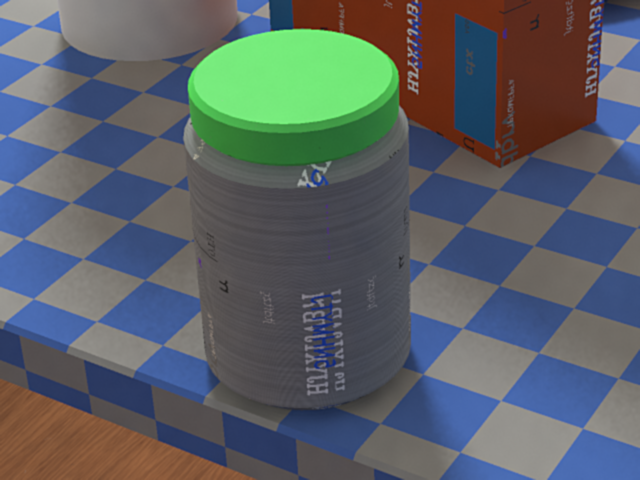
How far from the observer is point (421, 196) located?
2.186 feet

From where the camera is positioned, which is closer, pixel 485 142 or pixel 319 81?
pixel 319 81

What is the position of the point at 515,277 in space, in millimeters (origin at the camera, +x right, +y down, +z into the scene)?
(74, 14, 616)

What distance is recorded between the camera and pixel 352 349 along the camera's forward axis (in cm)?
53.9

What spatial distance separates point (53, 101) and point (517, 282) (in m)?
0.250

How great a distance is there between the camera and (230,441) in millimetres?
567

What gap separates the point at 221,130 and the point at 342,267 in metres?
0.060

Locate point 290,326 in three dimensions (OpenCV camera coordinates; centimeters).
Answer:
(-1.0, 2.8, 52.9)

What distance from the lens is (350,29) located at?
2.389ft

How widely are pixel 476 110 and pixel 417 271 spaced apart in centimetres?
9.1

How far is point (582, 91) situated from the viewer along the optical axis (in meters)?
0.695

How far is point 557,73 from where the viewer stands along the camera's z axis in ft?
2.226

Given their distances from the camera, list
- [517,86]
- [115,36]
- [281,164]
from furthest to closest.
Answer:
1. [115,36]
2. [517,86]
3. [281,164]

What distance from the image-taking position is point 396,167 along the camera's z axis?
517 mm

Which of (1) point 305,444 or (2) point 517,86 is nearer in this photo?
(1) point 305,444

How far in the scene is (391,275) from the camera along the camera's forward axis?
0.536 m

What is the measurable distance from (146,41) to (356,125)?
0.294 meters
